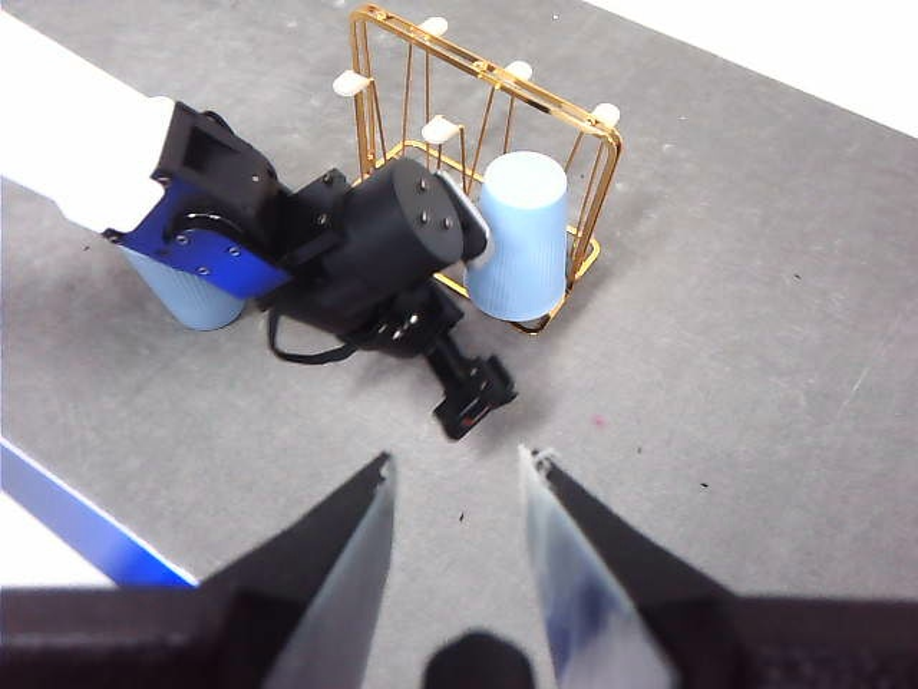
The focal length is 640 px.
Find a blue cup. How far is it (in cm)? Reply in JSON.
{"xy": [518, 280], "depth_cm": 46.6}
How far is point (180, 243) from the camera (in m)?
0.30
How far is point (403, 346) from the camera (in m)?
0.39
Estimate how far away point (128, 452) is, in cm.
45.9
